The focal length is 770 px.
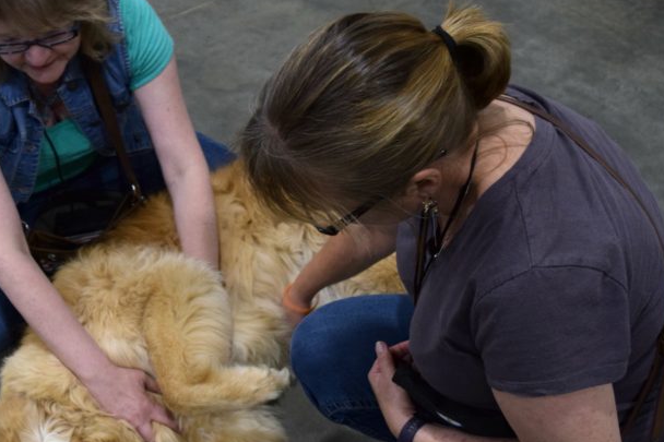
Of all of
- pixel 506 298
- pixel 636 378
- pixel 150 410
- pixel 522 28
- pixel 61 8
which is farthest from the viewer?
pixel 522 28

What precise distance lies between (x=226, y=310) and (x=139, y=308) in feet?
0.93

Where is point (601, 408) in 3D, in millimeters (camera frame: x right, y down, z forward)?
(413, 290, 1199)

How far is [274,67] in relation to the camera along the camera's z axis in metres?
3.61

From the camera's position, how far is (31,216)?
8.55 feet

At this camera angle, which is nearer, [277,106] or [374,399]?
[277,106]

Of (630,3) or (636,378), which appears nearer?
(636,378)

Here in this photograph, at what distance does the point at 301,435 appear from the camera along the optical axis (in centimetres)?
253

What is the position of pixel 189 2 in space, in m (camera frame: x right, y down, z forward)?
(-0.73, -1.12, 3.98)

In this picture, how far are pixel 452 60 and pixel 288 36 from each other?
274 centimetres

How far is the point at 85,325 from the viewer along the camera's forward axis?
7.75ft

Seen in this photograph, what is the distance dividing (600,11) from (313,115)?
3.17 meters

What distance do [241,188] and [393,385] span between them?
124cm

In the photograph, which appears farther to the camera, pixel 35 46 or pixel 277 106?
pixel 35 46

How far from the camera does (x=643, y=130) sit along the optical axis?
3335mm

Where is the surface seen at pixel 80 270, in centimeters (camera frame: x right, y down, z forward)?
(-82, 16, 247)

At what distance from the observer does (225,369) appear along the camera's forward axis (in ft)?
7.77

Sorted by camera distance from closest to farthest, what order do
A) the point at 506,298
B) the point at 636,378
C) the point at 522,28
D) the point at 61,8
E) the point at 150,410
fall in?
the point at 506,298 < the point at 636,378 < the point at 61,8 < the point at 150,410 < the point at 522,28

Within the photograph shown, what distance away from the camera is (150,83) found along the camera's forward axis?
236 cm

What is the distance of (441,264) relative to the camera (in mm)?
1327

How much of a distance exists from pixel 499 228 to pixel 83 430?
151 centimetres

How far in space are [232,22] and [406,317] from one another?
7.50ft

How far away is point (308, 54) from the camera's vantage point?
3.83ft
